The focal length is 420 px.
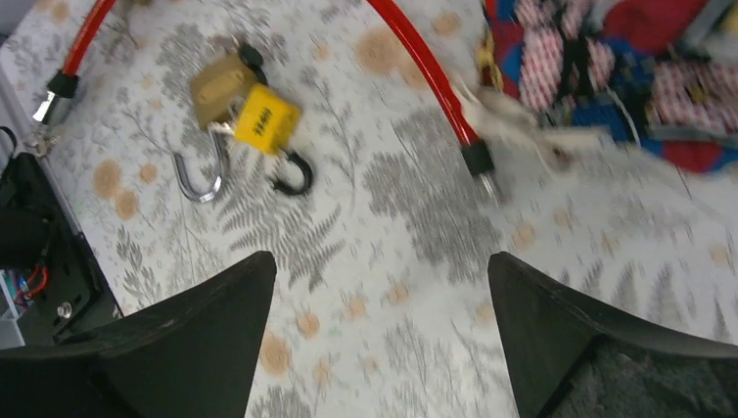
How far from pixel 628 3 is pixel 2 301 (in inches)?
24.43

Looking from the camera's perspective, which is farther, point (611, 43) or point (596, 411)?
point (611, 43)

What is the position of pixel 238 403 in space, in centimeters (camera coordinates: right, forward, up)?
(-3.6, 11.7, -5.4)

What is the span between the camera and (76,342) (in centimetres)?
7.4

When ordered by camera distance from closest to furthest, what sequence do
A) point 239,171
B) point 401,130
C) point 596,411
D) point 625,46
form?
point 596,411 < point 625,46 < point 401,130 < point 239,171

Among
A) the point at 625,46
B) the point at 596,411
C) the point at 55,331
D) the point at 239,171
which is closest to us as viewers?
the point at 596,411

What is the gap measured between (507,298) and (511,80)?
16.6 centimetres

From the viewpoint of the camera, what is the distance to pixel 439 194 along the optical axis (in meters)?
0.30

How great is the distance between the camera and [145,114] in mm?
421

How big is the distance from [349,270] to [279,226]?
0.07m

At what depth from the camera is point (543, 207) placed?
27.5cm

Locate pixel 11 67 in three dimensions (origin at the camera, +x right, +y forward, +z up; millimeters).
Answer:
(-425, 512, 169)

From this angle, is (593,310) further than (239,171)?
No

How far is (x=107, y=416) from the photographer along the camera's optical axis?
0.208 ft

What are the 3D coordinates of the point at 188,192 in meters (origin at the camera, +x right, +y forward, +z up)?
(-0.162, 0.384, 0.015)

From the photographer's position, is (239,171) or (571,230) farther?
(239,171)

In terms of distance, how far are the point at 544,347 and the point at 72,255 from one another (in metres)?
0.47

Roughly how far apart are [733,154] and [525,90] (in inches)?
4.50

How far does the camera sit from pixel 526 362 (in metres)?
0.11

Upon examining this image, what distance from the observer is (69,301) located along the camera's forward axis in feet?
1.38

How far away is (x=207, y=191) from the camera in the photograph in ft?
1.24

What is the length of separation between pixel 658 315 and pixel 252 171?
0.31 metres

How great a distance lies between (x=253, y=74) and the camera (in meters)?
0.35
